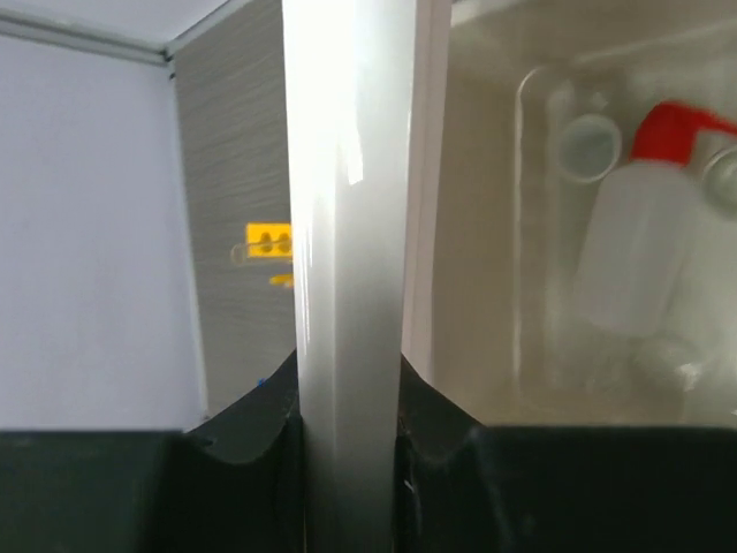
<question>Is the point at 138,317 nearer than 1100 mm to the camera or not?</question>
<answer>Yep</answer>
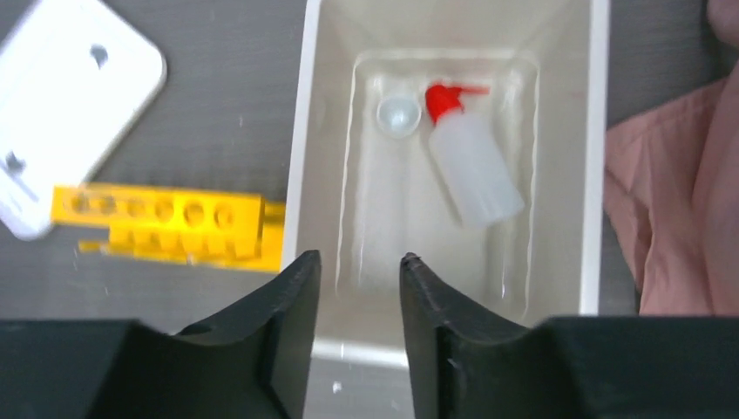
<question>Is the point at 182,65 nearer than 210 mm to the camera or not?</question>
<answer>Nope</answer>
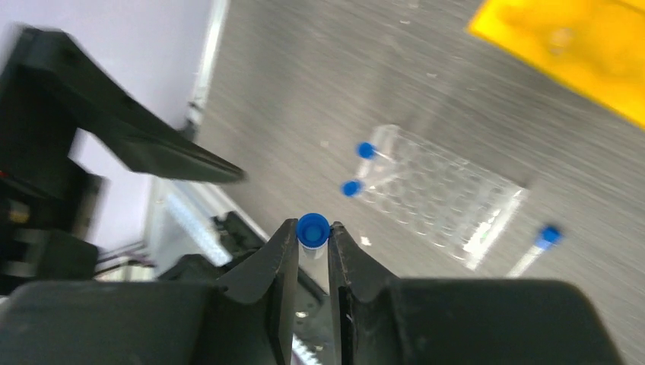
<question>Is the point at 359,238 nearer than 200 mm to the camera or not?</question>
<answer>Nope</answer>
